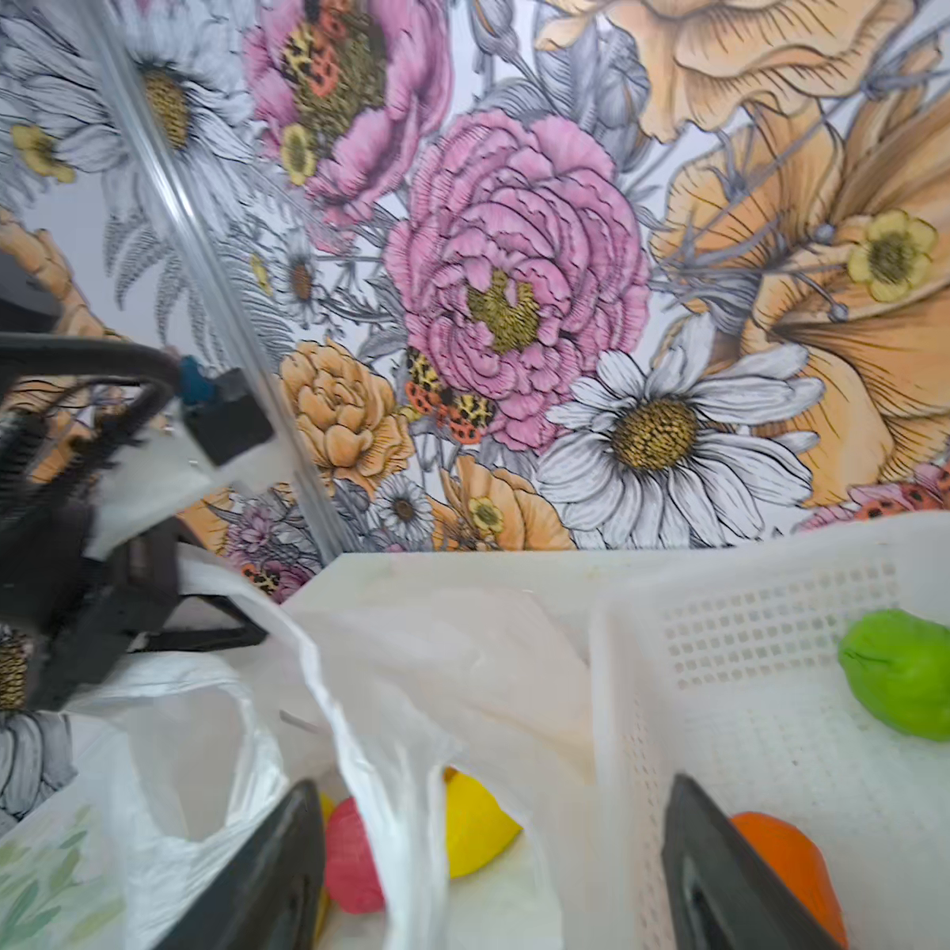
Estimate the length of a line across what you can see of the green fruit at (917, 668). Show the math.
Actual span ≈ 6.7 cm
Opposite edges: (896, 730), (934, 622)
Span in pixels = √((934 − 896)² + (730 − 622)²) = 114 px
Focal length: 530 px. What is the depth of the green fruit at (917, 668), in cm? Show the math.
Distance = focal length × actual span ÷ span in pixels = 530 × 6.7 ÷ 114 = 31.1 cm
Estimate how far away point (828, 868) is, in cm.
29.8
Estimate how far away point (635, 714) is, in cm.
35.6
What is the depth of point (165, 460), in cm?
23.8
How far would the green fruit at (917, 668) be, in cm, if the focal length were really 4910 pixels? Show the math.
Distance = focal length × actual span ÷ span in pixels = 4910 × 6.7 ÷ 114 = 288.6 cm
